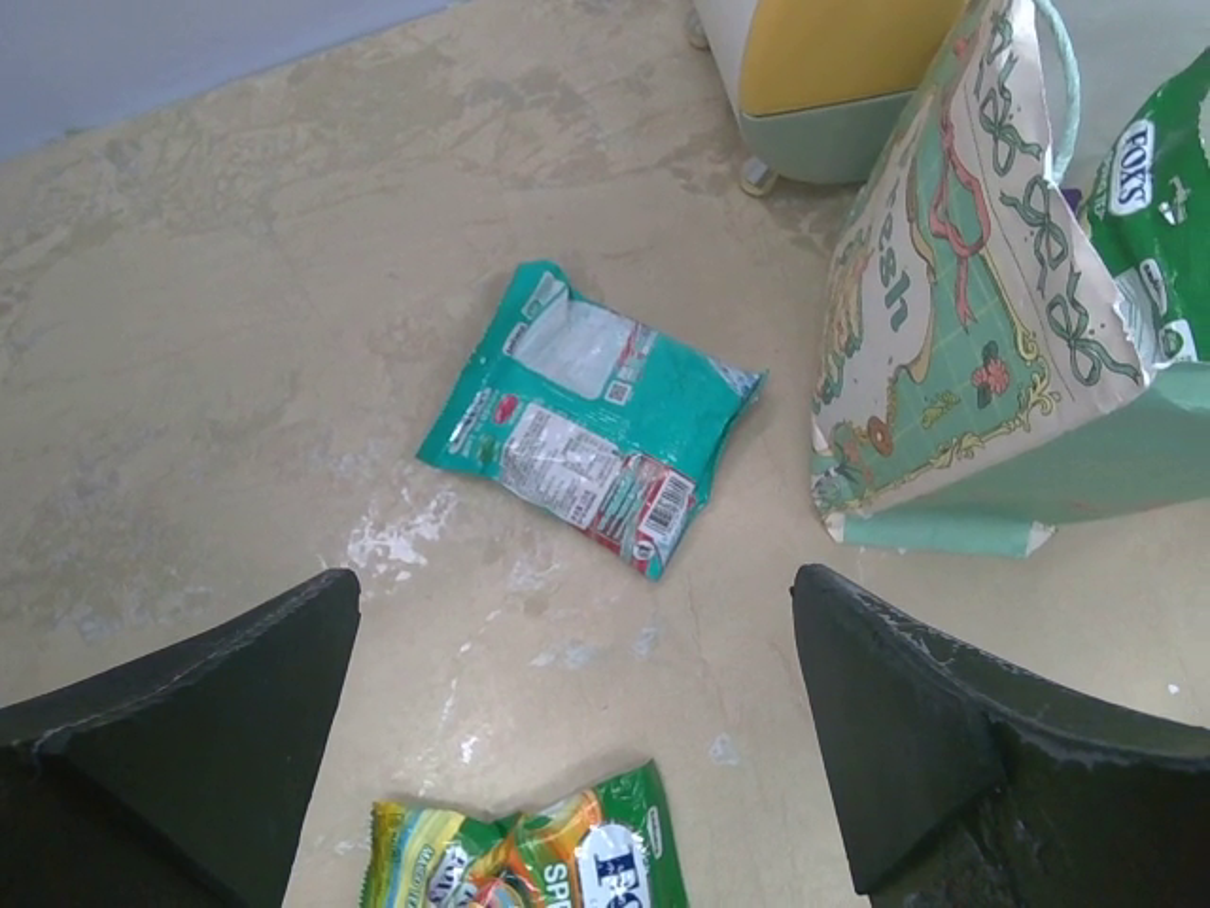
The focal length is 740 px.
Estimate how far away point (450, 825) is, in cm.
35.6
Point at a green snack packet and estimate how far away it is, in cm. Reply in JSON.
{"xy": [1144, 212], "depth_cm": 27.3}
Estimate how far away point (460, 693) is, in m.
0.39
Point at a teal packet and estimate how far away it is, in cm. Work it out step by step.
Position in the image: (598, 417)
Edge pixels: (472, 354), (711, 478)
Span in pixels = √((711 - 472)² + (478 - 354)²) = 269 px
Actual span ≈ 14.8 cm
Depth = focal length · actual span / span in pixels = 740 · 14.8 / 269 = 40.7 cm
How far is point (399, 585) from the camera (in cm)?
40.5
